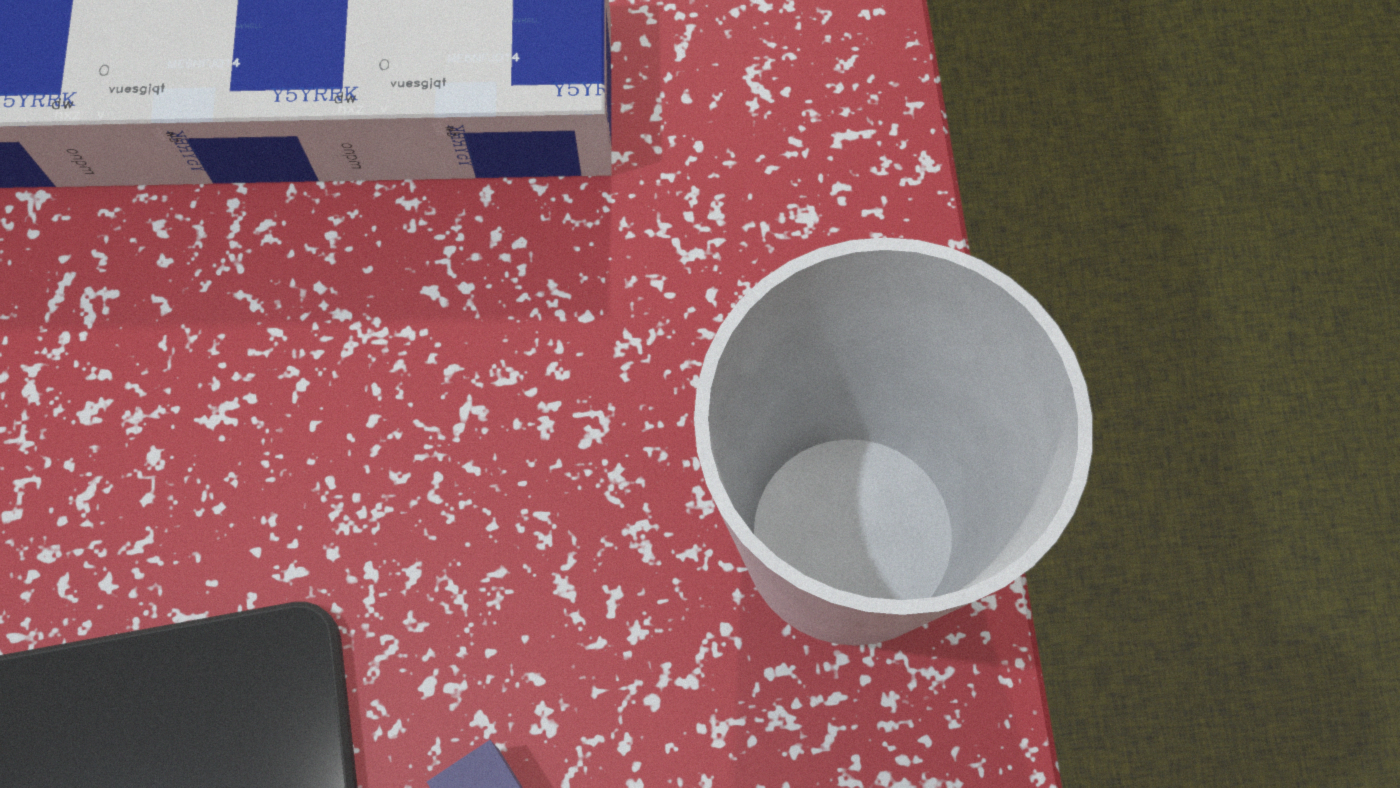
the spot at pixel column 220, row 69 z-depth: 441mm
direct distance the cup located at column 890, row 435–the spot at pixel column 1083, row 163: 1151mm
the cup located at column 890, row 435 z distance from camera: 432mm
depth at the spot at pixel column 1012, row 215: 1494mm
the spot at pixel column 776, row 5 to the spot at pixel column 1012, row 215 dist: 1040mm
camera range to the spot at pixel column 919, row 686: 419mm
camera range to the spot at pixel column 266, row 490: 438mm
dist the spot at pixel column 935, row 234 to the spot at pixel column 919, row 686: 133mm
